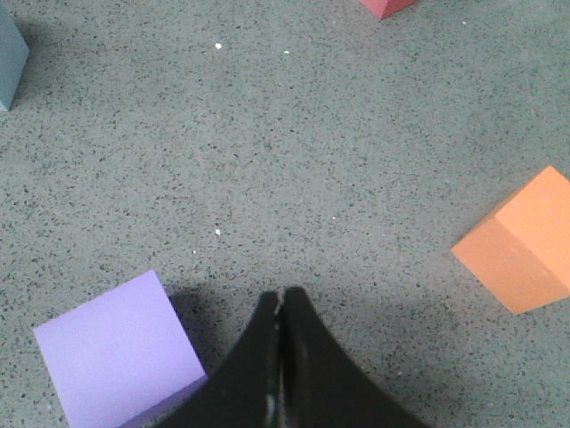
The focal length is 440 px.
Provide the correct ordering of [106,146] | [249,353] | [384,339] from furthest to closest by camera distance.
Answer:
1. [106,146]
2. [384,339]
3. [249,353]

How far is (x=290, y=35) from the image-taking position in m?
0.388

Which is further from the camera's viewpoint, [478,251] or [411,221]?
[411,221]

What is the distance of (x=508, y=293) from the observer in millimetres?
292

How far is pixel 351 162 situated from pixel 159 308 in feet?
0.610

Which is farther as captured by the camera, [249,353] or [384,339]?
[384,339]

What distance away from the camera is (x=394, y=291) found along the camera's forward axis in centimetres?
30.0

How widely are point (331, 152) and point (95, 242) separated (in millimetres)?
182

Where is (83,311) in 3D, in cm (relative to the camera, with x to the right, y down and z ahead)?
(-9.7, 5.2, 21.5)

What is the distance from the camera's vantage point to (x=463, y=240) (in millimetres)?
298

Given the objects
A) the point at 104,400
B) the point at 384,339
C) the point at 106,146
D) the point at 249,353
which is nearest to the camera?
the point at 249,353

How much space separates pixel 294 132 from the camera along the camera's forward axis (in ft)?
1.132

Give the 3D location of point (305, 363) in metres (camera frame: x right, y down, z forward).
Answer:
(0.004, 0.027, 0.076)

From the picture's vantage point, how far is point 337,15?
0.405m

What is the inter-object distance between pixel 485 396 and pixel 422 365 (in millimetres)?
43

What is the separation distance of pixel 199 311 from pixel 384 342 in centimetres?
12.1

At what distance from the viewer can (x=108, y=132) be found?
326 millimetres

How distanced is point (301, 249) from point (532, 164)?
206 millimetres

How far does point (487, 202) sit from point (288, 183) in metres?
0.154

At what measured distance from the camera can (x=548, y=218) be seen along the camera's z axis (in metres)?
0.264

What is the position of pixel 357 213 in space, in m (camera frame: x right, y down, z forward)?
(0.055, 0.007, 0.321)

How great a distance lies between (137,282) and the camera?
0.224 m

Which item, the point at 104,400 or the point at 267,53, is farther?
the point at 267,53
